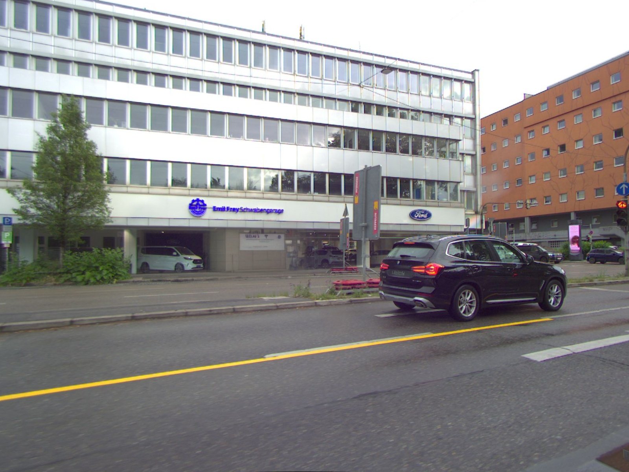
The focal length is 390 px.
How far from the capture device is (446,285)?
24.2 ft

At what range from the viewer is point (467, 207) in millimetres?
38816

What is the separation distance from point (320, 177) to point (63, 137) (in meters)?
17.7

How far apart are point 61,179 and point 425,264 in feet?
62.4

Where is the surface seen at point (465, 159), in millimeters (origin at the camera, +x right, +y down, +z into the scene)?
(15369, -7521, 39857)

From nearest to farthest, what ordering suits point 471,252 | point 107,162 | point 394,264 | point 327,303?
point 394,264 < point 471,252 < point 327,303 < point 107,162

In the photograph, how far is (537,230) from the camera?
2711 inches

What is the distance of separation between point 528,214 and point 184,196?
6949 cm

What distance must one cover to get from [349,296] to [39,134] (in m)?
22.2

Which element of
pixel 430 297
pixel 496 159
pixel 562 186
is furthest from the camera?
pixel 496 159

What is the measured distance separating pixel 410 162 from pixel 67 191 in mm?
24049

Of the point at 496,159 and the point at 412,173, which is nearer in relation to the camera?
the point at 412,173

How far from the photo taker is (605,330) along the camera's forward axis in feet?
21.9

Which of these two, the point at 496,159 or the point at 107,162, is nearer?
the point at 107,162

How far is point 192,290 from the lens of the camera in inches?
511

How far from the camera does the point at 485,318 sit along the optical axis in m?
7.44

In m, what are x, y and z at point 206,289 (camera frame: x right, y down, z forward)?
(-3.85, 1.82, 13.64)

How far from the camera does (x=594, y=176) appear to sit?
6034cm

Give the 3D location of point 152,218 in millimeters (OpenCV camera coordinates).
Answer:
(-10335, -1080, 24429)

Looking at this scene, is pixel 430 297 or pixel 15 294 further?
pixel 15 294

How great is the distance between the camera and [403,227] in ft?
103

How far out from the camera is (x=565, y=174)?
64341mm

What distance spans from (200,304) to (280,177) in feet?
77.5
